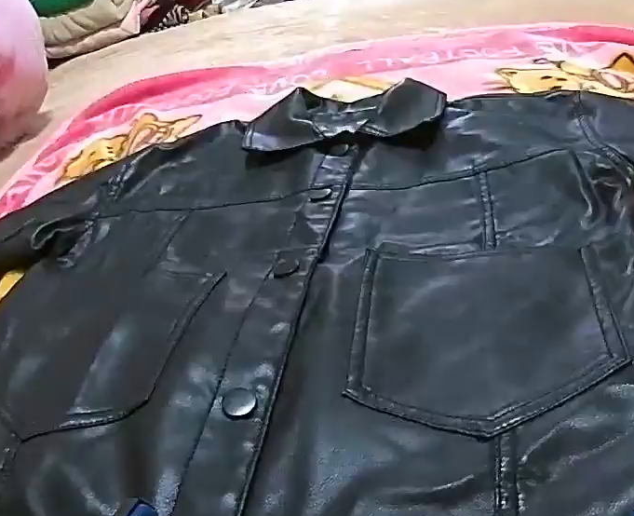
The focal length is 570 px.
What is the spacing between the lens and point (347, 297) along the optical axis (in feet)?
1.03

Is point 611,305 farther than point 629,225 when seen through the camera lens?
No

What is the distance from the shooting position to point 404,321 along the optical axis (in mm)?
286

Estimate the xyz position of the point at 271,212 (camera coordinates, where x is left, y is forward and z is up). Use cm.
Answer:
(3.5, 44.0, 3.5)

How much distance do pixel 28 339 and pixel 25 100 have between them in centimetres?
86.5

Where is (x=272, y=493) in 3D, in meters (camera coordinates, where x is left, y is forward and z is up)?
(0.019, 0.211, -0.091)

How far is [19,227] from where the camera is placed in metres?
0.52

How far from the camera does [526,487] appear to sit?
182 mm

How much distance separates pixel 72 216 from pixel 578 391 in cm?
44.2

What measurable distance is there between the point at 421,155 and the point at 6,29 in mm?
868

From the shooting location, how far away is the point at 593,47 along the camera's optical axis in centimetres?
70.4

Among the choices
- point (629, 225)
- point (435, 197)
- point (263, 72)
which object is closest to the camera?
point (629, 225)

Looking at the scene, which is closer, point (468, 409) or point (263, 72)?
point (468, 409)

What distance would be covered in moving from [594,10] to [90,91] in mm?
1159

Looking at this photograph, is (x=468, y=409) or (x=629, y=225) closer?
(x=468, y=409)

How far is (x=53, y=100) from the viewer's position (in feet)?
4.44

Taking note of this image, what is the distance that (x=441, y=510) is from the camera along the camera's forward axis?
7.29 inches

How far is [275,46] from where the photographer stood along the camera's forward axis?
3.803ft

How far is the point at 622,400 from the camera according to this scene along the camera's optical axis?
0.20m

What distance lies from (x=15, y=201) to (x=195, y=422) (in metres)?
0.57

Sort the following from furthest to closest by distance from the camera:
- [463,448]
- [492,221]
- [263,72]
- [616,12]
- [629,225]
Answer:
[616,12]
[263,72]
[492,221]
[629,225]
[463,448]

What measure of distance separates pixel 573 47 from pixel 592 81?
0.17 metres

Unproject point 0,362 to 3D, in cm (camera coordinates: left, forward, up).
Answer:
(20.9, 32.8, -5.9)
